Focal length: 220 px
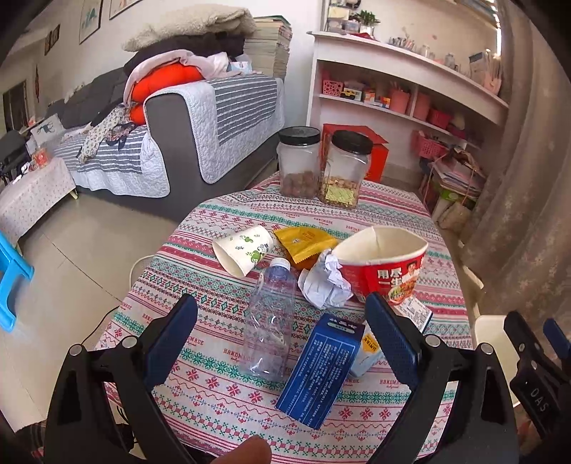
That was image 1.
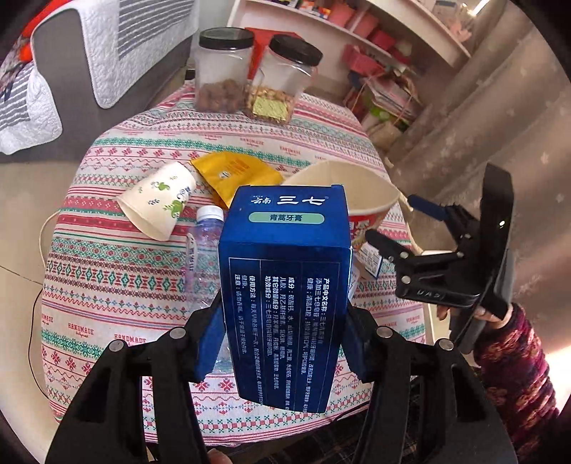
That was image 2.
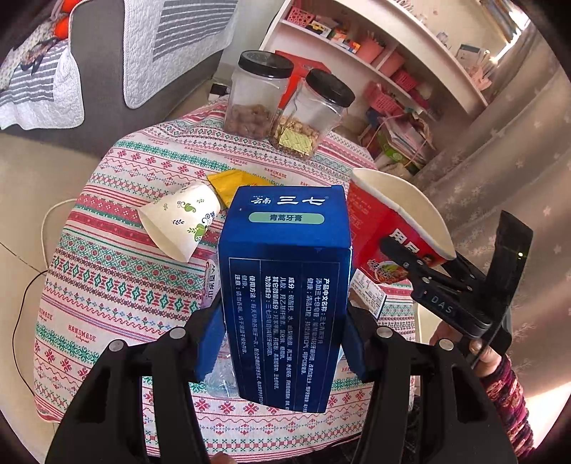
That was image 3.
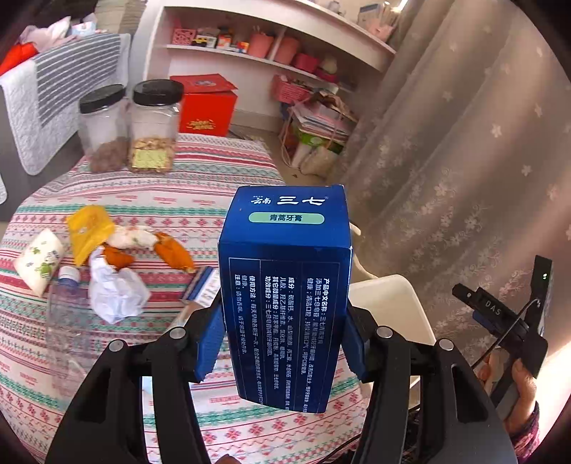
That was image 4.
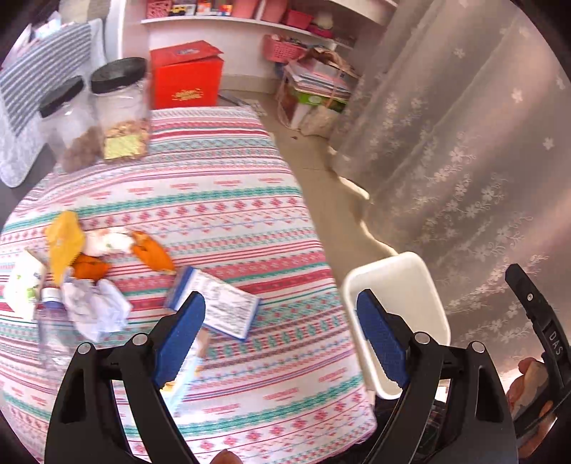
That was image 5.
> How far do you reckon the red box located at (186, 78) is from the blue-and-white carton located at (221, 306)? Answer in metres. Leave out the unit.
0.772
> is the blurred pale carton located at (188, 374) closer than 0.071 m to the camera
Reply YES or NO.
NO
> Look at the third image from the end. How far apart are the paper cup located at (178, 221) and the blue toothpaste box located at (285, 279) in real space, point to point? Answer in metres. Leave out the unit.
0.171
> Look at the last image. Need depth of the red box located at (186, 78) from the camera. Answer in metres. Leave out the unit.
0.575
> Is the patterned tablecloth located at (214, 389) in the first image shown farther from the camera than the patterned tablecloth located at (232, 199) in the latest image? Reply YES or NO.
NO
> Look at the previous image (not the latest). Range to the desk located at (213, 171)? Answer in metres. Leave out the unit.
0.424
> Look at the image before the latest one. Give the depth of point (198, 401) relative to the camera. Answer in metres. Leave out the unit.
0.180
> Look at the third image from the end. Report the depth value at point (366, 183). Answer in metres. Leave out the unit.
0.200
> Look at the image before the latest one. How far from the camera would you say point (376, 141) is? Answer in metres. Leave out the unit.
0.665
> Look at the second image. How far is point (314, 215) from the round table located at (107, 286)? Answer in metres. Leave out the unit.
0.246
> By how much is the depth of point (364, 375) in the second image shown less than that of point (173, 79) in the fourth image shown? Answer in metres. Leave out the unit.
0.652
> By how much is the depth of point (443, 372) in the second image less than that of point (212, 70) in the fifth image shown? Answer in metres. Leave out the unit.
0.547
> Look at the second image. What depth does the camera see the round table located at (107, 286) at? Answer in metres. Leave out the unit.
0.191
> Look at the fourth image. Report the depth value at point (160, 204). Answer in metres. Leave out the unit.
0.330
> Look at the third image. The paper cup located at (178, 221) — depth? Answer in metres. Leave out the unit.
0.216
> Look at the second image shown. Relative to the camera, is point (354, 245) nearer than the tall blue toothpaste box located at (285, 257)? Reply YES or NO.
NO
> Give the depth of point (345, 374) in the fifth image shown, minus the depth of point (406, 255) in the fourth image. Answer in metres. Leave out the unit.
-0.392
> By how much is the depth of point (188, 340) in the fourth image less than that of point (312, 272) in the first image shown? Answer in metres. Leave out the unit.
0.254
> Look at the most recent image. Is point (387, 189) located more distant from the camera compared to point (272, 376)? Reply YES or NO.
YES
